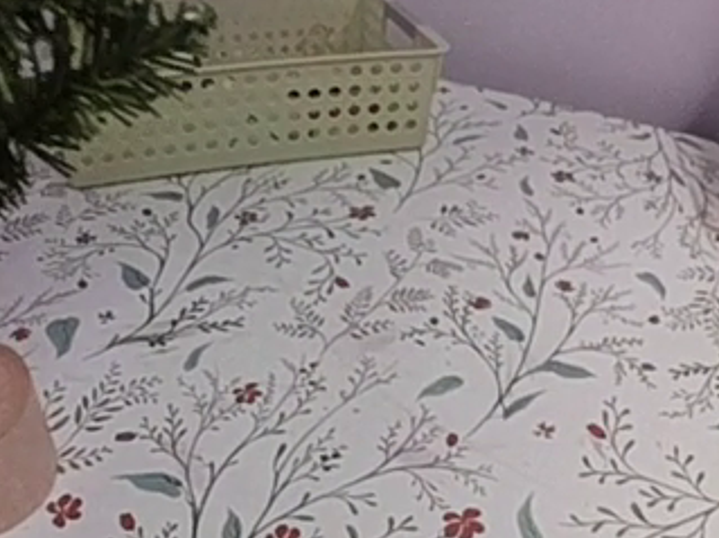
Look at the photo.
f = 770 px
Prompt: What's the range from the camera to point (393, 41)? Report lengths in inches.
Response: 24.9 inches or so.

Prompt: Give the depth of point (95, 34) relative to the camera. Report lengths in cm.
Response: Roughly 17.4 centimetres from the viewpoint.

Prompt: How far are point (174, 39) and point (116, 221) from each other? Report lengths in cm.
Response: Somewhere around 33.7 centimetres.

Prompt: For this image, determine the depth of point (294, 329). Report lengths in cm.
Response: Roughly 40.6 centimetres.

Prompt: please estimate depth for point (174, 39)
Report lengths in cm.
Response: Roughly 17.6 centimetres.

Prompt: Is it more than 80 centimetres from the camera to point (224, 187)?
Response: no

